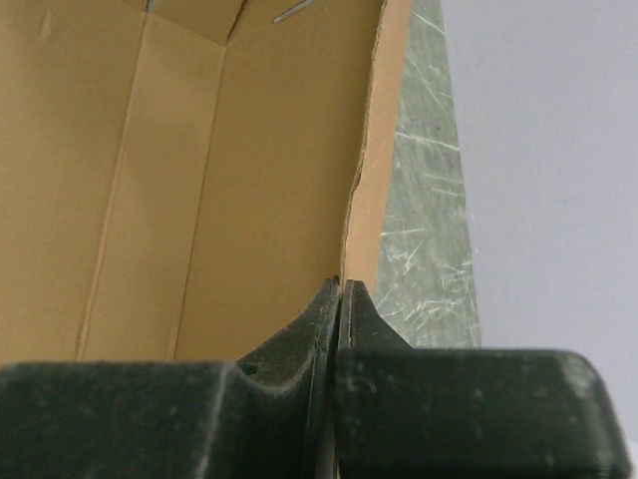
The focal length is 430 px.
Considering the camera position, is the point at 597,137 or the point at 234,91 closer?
the point at 234,91

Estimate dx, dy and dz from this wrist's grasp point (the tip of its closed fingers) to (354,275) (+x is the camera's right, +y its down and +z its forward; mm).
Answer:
(4, -5, 4)

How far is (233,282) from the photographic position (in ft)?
0.901

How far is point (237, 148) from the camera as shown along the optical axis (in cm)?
30.6

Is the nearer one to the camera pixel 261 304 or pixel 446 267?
pixel 261 304

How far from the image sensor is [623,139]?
43.3cm

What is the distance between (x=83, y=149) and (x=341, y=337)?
25.9cm

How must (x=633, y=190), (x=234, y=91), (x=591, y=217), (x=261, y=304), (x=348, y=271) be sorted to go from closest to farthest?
(x=348, y=271)
(x=261, y=304)
(x=234, y=91)
(x=633, y=190)
(x=591, y=217)

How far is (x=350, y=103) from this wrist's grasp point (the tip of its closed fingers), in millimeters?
120

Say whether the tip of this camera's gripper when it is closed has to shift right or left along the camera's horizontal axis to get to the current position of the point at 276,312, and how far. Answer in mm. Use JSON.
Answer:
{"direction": "left", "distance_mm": 32}

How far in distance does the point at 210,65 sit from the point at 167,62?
0.032 m

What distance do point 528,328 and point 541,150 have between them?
24.6 centimetres

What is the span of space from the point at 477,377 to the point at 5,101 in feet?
1.032

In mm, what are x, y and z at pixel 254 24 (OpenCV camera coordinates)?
(-46, -157, 320)

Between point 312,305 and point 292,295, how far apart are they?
0.379 feet

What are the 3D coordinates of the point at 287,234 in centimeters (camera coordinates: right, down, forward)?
(-1.7, -0.3, 24.5)

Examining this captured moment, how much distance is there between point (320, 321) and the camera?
4.02 inches

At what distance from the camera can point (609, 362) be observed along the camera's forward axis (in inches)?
19.84

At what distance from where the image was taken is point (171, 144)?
0.321m

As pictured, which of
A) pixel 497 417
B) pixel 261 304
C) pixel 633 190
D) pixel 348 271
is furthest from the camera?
pixel 633 190

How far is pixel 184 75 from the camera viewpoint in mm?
328

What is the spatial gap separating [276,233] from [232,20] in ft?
0.601

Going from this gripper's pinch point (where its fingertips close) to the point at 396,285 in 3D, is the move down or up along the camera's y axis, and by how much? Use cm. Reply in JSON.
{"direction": "down", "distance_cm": 3.6}

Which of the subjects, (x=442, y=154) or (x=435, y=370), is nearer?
(x=435, y=370)

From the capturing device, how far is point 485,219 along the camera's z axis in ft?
1.907

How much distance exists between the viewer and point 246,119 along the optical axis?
0.305 m

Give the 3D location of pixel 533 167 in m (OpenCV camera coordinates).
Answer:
(0.268, -0.090, 0.514)
